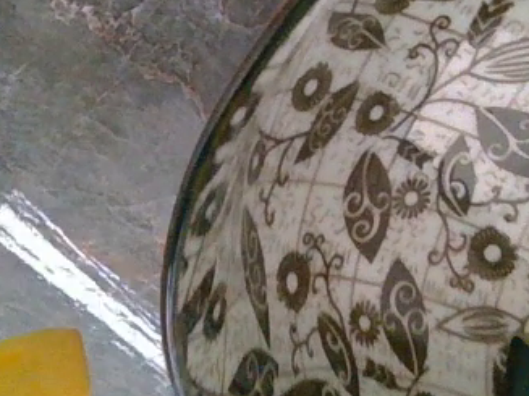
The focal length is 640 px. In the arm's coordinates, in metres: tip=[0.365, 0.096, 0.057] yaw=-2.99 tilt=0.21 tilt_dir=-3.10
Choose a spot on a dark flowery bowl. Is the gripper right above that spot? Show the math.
Dark flowery bowl: at (521, 115)
Going straight down, the gripper lands at: (273, 309)
Gap right in the picture ≈ 0.051 m
Gap up in the picture ≈ 0.022 m
Picture right, in the arm's axes = (cos(yaw), sin(yaw)) = (cos(-2.99), sin(-2.99)) = (-0.989, -0.151)
Picture up, in the arm's axes = (-sin(yaw), cos(yaw)) = (0.151, -0.989)
Move = gap right × picture right + gap up × picture up = 0.051 × (-0.989, -0.151) + 0.022 × (0.151, -0.989) = (-0.047, -0.029) m
New position = tip + move = (0.365, 0.096) + (-0.047, -0.029) = (0.318, 0.067) m
Length of the move = √((-0.047)² + (-0.029)²) = 0.055 m
Lined up (within 0.02 m)? 0.055 ≥ 0.02, so no
